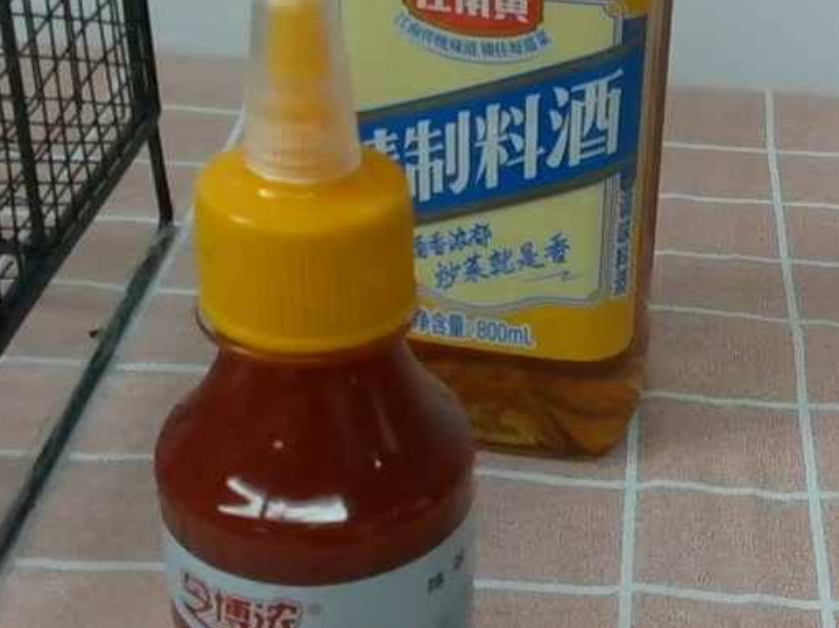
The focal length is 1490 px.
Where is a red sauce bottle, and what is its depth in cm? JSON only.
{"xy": [316, 544], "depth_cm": 24.7}
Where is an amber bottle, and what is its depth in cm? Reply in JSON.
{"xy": [505, 86], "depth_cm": 35.5}
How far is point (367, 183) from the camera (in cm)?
23.5
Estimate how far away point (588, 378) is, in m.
0.408
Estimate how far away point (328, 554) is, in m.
0.248
